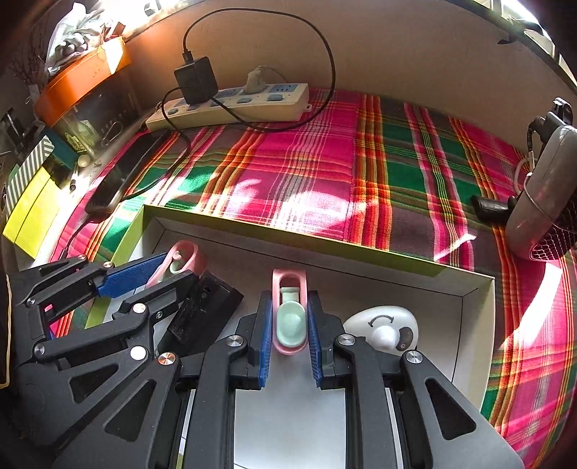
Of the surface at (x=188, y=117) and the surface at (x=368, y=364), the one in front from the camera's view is the surface at (x=368, y=364).
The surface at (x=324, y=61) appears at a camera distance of 9.7 inches.
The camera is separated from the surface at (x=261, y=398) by 4.1 inches.
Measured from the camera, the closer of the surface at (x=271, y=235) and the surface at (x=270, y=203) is the surface at (x=271, y=235).
